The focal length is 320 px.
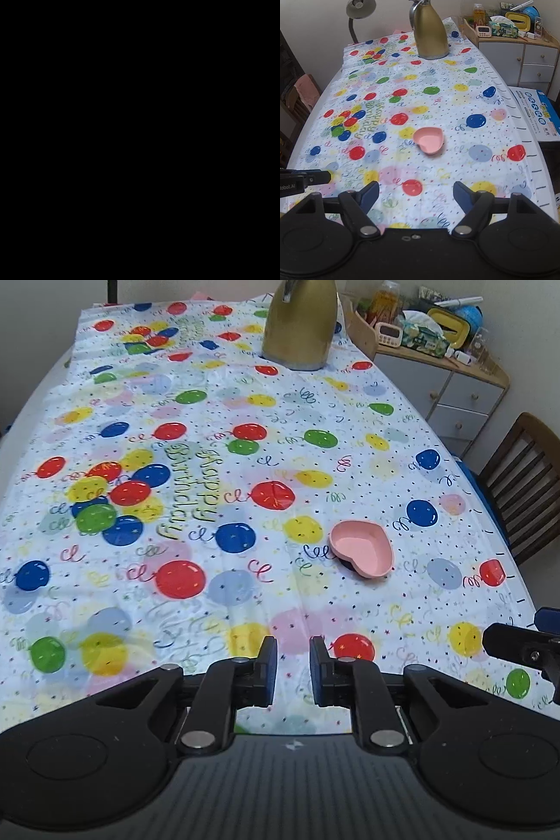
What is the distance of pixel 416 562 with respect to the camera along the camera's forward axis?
0.36 meters

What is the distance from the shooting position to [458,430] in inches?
38.91

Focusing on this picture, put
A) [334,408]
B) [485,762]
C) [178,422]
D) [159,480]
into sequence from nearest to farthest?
[485,762], [159,480], [178,422], [334,408]

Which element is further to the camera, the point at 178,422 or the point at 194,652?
the point at 178,422

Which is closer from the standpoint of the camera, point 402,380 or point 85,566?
point 85,566

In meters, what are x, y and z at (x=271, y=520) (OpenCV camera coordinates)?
(-0.010, -0.044, 0.361)

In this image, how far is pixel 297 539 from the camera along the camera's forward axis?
0.35 metres

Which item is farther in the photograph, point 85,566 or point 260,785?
point 85,566

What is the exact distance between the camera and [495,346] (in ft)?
2.64

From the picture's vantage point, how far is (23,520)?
314 millimetres

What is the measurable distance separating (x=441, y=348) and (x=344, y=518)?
778 mm

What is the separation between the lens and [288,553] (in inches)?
13.54

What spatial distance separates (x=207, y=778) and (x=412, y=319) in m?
1.04

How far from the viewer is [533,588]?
35.16 inches

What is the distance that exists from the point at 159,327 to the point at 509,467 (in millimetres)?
1167

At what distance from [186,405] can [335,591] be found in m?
0.37

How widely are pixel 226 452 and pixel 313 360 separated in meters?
0.33

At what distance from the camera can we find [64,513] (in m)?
0.33

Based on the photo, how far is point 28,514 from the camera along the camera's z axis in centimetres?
31.9

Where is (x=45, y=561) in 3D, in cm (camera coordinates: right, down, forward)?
(-26.4, 0.1, 29.4)

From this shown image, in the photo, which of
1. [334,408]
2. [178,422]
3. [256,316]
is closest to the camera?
[178,422]

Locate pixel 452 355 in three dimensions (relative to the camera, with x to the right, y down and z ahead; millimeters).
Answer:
(560, -677, 790)

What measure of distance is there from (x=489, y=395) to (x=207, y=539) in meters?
1.11
